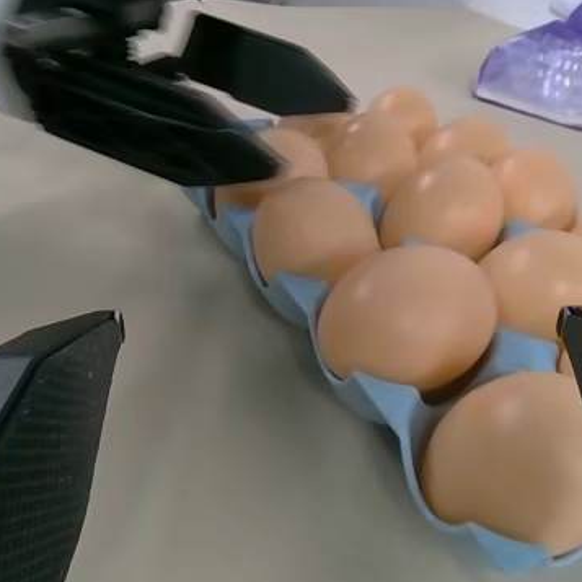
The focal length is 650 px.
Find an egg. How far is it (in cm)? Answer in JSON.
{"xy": [511, 460], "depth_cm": 14.7}
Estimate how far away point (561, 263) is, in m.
0.203
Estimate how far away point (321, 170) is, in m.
0.254
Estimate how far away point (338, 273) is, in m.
0.208
